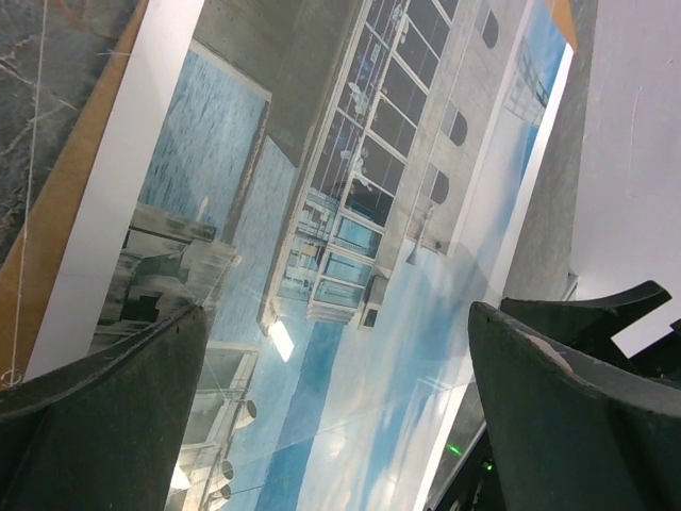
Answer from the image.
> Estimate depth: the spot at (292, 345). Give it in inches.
Depth: 7.6 inches.
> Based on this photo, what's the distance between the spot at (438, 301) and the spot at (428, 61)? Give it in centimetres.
Best guess: 14.3 centimetres.
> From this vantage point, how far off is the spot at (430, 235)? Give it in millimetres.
That's 262 millimetres.
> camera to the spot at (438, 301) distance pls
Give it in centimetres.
Roughly 29.1 centimetres.
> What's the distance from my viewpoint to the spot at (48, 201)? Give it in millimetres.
That's 115 millimetres.
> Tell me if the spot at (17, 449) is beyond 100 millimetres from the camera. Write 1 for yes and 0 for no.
0
